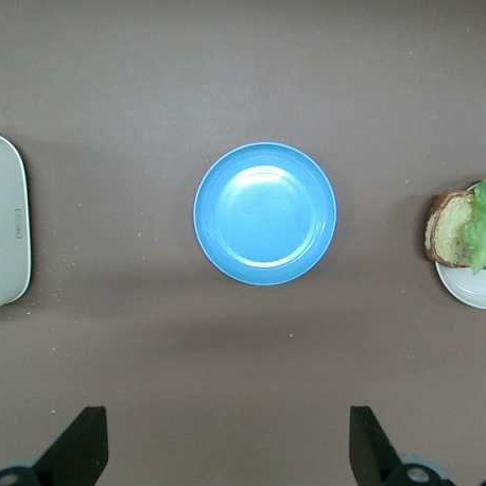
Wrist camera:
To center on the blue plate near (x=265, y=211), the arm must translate right.
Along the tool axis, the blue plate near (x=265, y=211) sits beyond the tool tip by 17.1 in.
